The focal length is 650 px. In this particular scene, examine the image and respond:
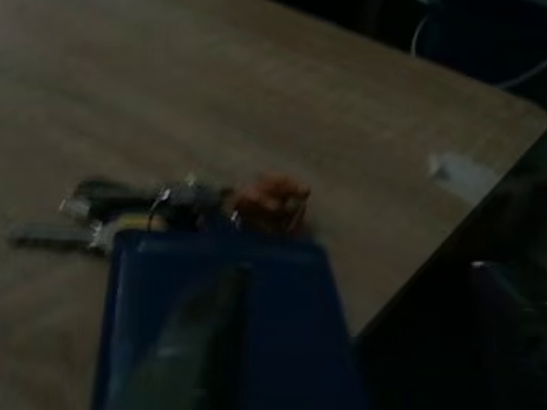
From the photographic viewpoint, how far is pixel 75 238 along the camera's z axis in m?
0.250

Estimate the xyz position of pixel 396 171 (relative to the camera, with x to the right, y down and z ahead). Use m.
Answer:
(0.066, -0.018, 0.341)

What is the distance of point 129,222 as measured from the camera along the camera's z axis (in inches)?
10.16

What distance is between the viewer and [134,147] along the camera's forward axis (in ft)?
1.044

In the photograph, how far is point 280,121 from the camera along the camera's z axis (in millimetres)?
370

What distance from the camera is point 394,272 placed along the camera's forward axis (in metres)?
0.268

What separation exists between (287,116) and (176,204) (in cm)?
13.3

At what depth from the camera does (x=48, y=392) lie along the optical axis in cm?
19.3

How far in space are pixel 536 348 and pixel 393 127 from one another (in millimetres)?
313

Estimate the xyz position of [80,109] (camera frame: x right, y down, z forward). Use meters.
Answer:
(-0.099, -0.050, 0.343)

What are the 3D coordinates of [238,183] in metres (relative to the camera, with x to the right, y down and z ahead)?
(-0.016, -0.010, 0.305)

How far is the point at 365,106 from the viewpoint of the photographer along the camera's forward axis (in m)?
0.406

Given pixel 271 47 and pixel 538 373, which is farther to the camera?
pixel 271 47

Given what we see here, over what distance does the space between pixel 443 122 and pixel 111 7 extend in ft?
0.826

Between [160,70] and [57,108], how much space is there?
80 millimetres

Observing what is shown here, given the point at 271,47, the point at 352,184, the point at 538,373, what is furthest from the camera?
the point at 271,47

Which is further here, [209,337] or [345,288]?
[345,288]

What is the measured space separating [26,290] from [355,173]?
0.561ft

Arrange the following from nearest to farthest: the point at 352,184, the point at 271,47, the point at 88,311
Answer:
the point at 88,311, the point at 352,184, the point at 271,47

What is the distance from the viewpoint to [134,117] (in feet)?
1.131

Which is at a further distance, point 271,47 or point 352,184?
point 271,47

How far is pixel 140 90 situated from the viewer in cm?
37.2

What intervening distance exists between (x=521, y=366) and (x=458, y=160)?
295 mm
